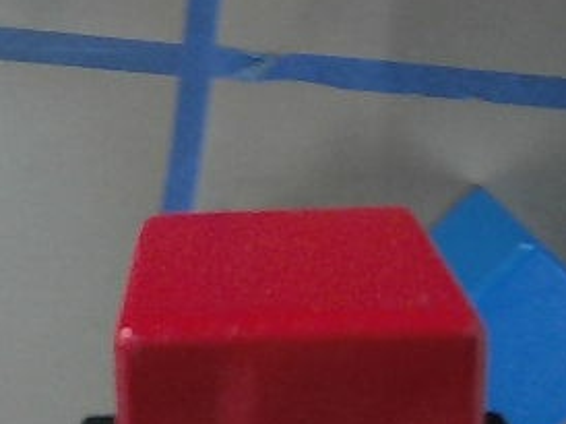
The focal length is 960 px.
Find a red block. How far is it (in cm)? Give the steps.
Position in the image: (300, 352)
Edge pixels: (118, 412), (482, 412)
Span in the image = 482 - 118 = 364 px
Actual span ~ 4.8 cm
Depth = focal length * actual span / span in the image = 960 * 4.8 / 364 = 12.7 cm
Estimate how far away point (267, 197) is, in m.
0.300
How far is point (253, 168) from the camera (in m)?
0.297
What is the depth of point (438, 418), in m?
0.127
